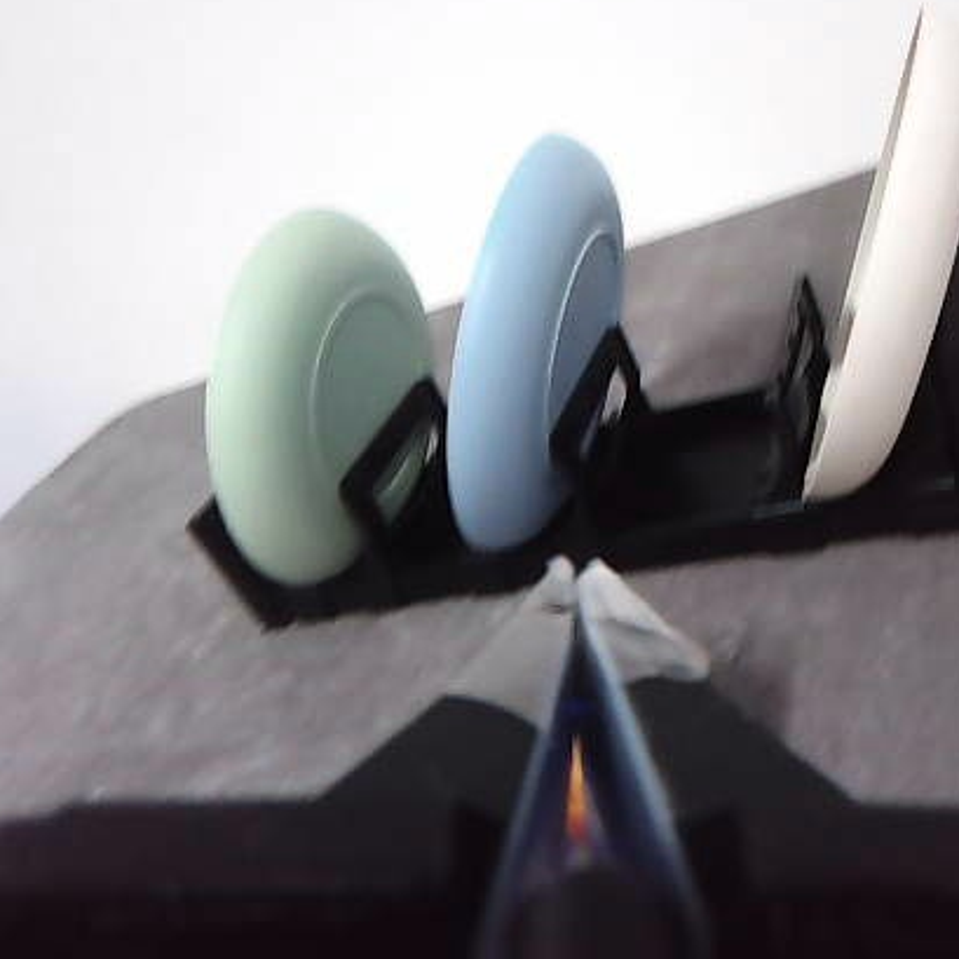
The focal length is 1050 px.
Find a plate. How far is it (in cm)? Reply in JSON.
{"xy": [547, 280], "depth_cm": 41.6}
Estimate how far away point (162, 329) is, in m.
1.020
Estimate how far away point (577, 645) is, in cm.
11.1
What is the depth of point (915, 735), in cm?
34.5
